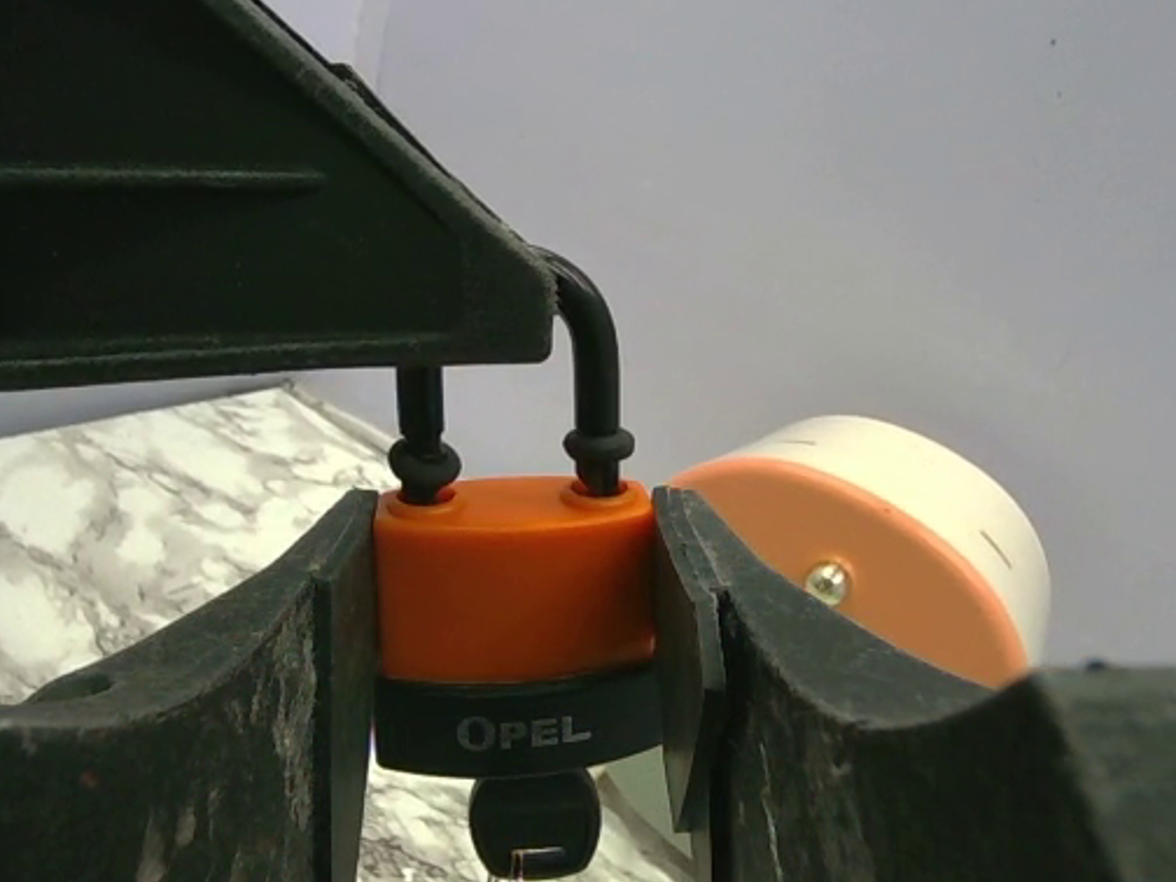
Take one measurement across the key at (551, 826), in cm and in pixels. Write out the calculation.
Real size: about 2.1 cm
Opposite edges: (470, 834), (600, 822)
Size in pixels = sqrt((600 - 470)^2 + (834 - 822)^2) = 131 px
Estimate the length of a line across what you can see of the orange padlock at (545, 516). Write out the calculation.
Real size: about 4.0 cm
Opposite edges: (376, 518), (651, 515)
Size in pixels = sqrt((651 - 376)^2 + (518 - 515)^2) = 275 px
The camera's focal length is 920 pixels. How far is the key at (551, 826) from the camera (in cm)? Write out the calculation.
Distance = focal length * real size / size in pixels = 920 * 2.1 / 131 = 14.7 cm
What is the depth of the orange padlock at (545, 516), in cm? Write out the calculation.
Distance = focal length * real size / size in pixels = 920 * 4.0 / 275 = 13.4 cm
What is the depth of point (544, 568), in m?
0.130
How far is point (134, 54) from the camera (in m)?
0.109
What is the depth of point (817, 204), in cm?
64.8
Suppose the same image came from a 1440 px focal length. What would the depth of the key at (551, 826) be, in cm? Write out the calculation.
Distance = focal length * real size / size in pixels = 1440 * 2.1 / 131 = 23.1 cm
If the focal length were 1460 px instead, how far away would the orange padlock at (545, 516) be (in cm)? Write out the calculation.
Distance = focal length * real size / size in pixels = 1460 * 4.0 / 275 = 21.2 cm
